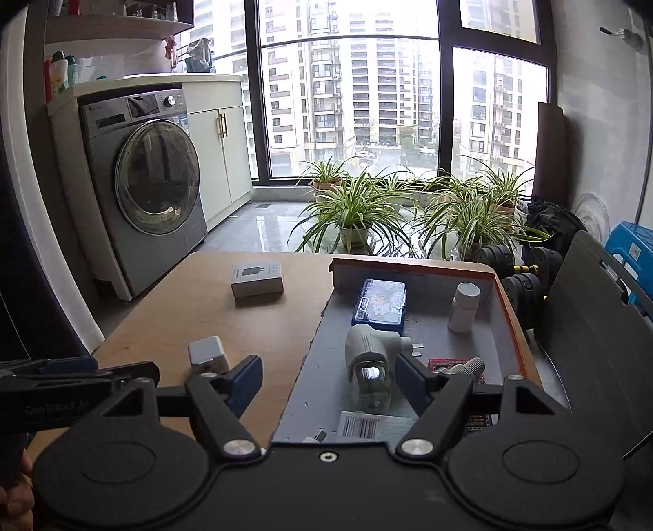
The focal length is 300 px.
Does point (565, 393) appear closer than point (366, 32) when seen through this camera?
Yes

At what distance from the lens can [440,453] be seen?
55 mm

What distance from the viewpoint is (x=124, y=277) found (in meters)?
1.012

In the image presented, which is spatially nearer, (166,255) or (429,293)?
(429,293)

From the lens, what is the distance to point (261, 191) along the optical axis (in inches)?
78.36

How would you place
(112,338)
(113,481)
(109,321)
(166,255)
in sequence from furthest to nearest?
(166,255) → (109,321) → (112,338) → (113,481)

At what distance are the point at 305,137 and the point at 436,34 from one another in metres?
1.096

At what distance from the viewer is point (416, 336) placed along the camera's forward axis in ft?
1.140

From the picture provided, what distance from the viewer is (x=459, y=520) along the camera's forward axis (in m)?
0.035

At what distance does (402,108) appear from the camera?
1577mm

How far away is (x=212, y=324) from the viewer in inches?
15.43

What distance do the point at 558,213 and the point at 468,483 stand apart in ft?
4.752

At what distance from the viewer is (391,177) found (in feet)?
6.004

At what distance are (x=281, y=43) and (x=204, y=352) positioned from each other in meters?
2.003

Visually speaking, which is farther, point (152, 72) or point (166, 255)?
point (152, 72)

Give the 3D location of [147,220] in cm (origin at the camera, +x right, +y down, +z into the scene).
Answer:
(-71.7, -26.0, 102.6)

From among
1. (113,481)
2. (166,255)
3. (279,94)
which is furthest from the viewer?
(279,94)

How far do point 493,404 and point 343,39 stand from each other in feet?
6.640

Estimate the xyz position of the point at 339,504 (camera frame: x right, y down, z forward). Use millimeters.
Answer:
(2, 37, 42)

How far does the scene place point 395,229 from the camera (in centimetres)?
122.3

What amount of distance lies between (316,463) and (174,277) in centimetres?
53.5

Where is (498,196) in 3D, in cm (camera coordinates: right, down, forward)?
(73.7, -39.4, 114.4)

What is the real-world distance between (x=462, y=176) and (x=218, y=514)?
200.0 centimetres
